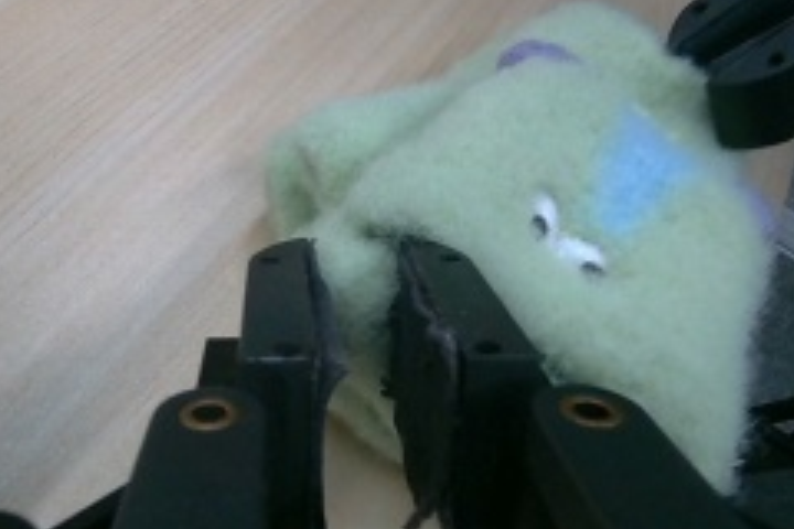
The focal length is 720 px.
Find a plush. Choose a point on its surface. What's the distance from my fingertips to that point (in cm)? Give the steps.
Where the fingertips would meet: pixel (359, 295), depth ≈ 11.4 cm
Plush: pixel (524, 183), depth ≈ 9.9 cm
Ahead = object depth - fingertip depth = 9.9 - 11.4 = -1.5 cm
Right of the fingertips ≈ 2.1 cm
Down from the fingertips ≈ -1.6 cm
Distance = √(ahead² + right² + down²) = √((-1.5)² + 2.1² + (-1.6)²) = 3.0 cm
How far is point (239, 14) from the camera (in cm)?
18.5
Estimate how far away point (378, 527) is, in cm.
12.9
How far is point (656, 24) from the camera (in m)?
0.221
